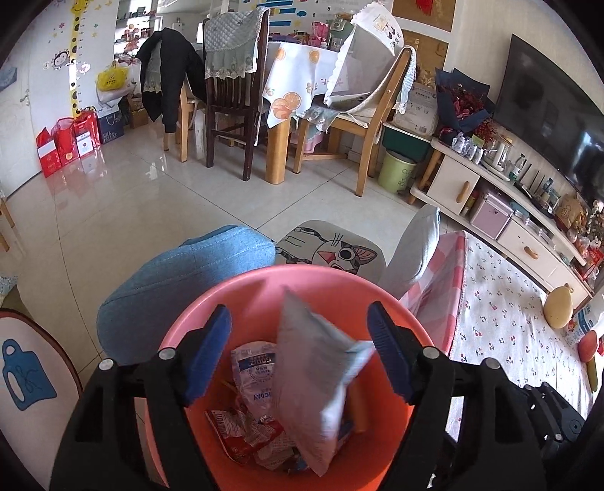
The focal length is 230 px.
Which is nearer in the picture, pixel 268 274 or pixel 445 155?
pixel 268 274

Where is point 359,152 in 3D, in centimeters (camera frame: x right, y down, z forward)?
(46.1, -71.3, 160.1)

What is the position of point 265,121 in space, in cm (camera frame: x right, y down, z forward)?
(-16.5, -63.3, 103.9)

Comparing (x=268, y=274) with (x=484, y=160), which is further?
(x=484, y=160)

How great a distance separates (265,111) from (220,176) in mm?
491

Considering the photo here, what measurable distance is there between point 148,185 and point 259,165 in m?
0.725

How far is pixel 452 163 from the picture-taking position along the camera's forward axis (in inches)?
40.11

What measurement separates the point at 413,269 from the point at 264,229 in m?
0.780

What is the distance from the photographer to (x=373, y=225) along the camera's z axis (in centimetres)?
111.9

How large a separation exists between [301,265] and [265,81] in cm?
99.2

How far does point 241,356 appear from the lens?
0.225 metres

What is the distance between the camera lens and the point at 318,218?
109.4 centimetres

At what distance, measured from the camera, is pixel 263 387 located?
8.28 inches

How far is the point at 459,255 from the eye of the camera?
326 millimetres

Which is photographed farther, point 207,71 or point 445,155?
point 445,155

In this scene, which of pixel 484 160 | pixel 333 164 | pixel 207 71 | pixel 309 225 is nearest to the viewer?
pixel 309 225

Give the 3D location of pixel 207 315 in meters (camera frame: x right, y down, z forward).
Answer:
(-0.069, 0.052, 0.160)

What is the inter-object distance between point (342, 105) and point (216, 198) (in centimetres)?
80.7

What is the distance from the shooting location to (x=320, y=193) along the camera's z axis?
1261 millimetres

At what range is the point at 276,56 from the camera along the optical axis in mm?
740

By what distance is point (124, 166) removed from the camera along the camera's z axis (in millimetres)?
1329

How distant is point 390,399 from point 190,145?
6.241 ft

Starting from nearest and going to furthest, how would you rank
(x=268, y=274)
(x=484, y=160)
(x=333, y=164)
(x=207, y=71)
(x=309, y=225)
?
(x=268, y=274), (x=309, y=225), (x=207, y=71), (x=484, y=160), (x=333, y=164)
